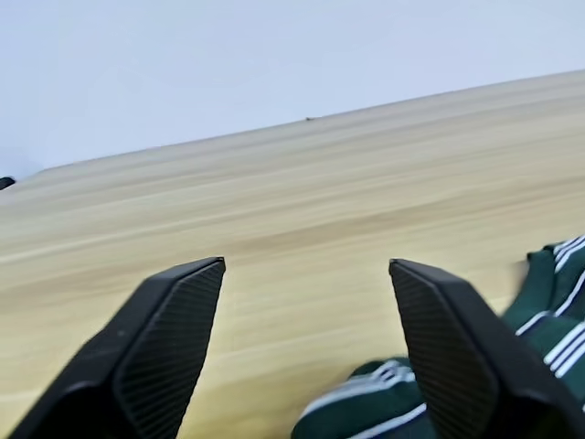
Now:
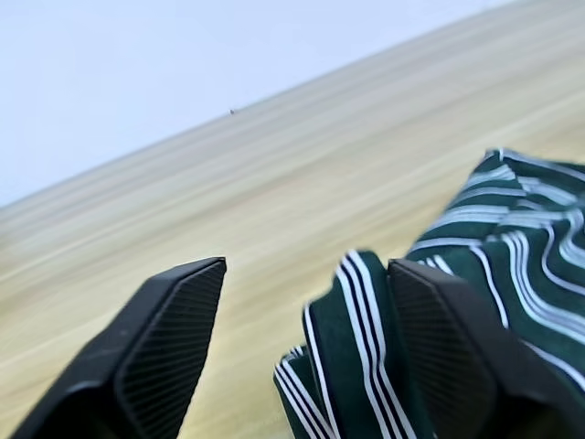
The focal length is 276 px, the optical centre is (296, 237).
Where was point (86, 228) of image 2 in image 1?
[133, 226]
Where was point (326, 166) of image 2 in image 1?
[450, 226]
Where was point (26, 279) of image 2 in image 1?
[50, 277]
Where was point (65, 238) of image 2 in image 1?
[108, 233]
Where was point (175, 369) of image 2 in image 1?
on the gripper
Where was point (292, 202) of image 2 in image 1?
hidden
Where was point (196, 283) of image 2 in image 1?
on the gripper
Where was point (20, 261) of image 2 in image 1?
[53, 248]
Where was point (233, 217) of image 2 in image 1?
[315, 268]
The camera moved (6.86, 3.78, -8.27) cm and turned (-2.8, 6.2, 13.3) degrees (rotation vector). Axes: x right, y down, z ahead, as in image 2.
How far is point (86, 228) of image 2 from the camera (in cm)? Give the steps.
Same point in image 1: (133, 226)
Lens distortion: small
With the camera's turn undone = (133, 226) rotated by (2.8, -6.2, -13.3) degrees = (90, 256)
Shift in y = 256 - 228 = 28 px
Pixels from centre = 256 - 237 = 19 px
Depth = (focal length * move down - pixels from centre * move ahead) / shift = (276 * 3.78 - 19 * (-8.27)) / 28 = (1043.28 - (-157.13)) / 28 = 1200.41 / 28 = 42.9 cm
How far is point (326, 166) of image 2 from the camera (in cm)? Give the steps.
Same point in image 1: (450, 226)
Lens distortion: small
With the camera's turn undone = (450, 226) rotated by (2.8, -6.2, -13.3) degrees = (406, 183)
Shift in x = 406 - 326 = 80 px
Pixels from centre = 406 - 296 = 110 px
Depth = (focal length * move right - pixels from centre * move ahead) / shift = (276 * 6.86 - 110 * (-8.27)) / 80 = (1893.36 - (-909.7)) / 80 = 2803.06 / 80 = 35.0 cm
